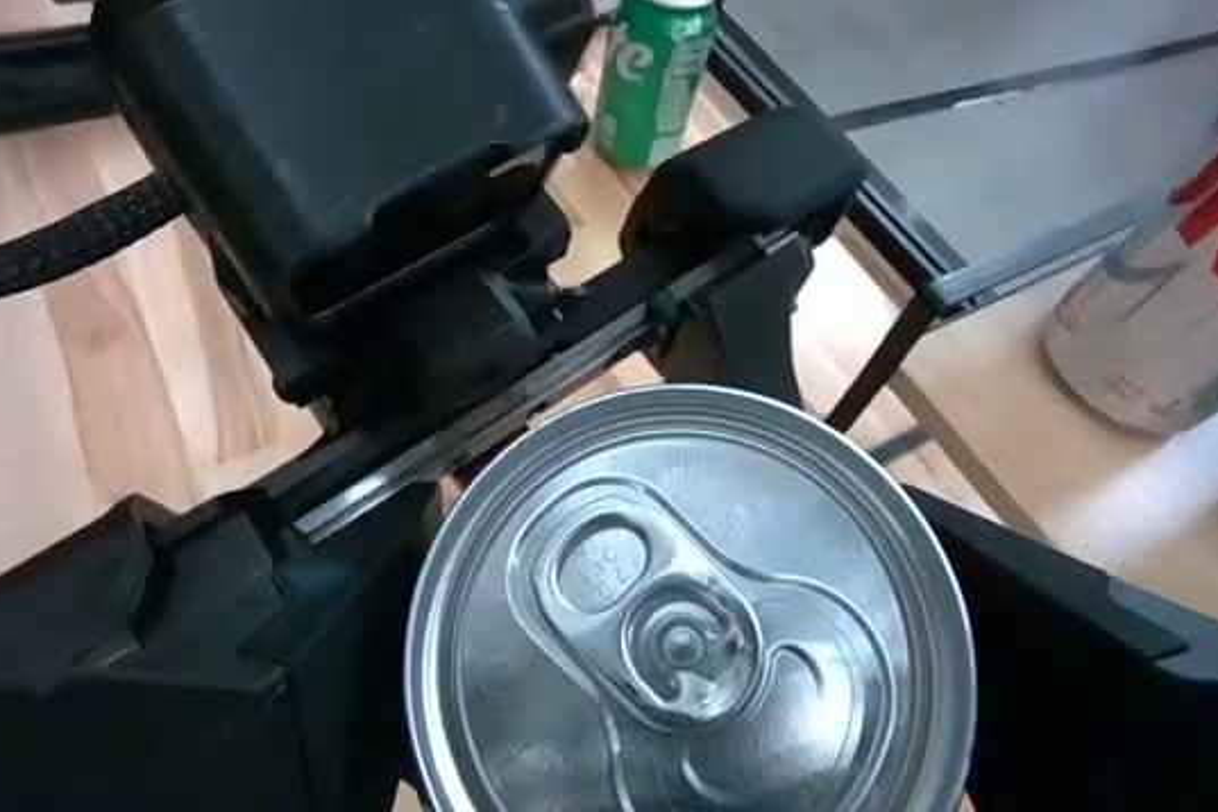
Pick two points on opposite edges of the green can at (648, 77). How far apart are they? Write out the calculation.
Physical size ≈ 6.1 cm
Edge pixels: (603, 69), (697, 86)
Apparent size = √((697 - 603)² + (86 - 69)²) = 96 px
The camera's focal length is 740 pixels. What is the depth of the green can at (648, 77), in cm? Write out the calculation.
Depth = focal length · physical size / apparent size = 740 · 6.1 / 96 = 47.0 cm
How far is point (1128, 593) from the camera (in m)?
0.071
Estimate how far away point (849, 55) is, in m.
2.178
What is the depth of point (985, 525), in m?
0.088
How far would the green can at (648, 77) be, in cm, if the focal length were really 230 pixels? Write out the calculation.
Depth = focal length · physical size / apparent size = 230 · 6.1 / 96 = 14.6 cm
